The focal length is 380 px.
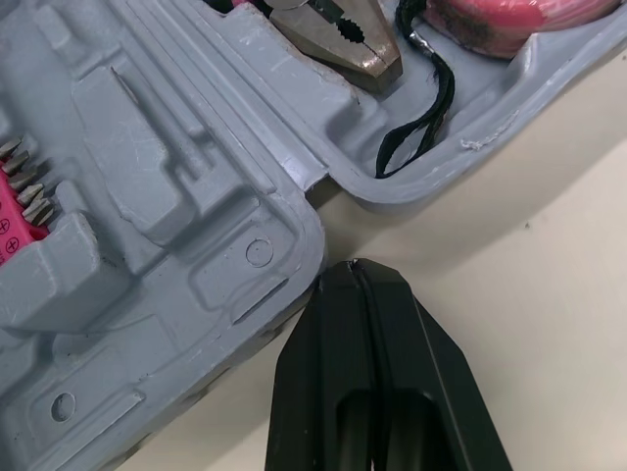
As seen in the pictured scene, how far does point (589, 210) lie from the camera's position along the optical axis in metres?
0.105

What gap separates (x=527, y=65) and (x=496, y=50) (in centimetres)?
1.6

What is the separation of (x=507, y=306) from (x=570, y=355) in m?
0.018

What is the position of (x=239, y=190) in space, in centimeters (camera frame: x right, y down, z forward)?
(-2.0, -1.3, 10.4)

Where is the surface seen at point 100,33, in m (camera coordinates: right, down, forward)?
(-0.074, -0.070, 0.130)

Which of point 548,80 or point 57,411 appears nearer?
point 548,80

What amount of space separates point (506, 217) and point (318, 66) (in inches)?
2.63

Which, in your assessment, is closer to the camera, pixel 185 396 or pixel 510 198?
pixel 185 396

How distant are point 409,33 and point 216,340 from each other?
96mm

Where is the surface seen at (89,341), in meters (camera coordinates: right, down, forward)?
(-0.066, 0.030, 0.111)

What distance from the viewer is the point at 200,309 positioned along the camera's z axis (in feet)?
0.353

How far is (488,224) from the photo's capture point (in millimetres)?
109

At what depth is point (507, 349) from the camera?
0.326 ft

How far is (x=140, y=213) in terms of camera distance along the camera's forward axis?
0.342ft

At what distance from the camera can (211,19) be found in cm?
11.4

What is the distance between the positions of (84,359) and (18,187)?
6.0 centimetres

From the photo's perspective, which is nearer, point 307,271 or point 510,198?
point 307,271

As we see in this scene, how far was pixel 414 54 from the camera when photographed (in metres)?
0.109

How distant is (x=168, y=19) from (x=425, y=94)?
8.0cm

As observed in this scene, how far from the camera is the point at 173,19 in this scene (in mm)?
115

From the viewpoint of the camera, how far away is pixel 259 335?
87 millimetres
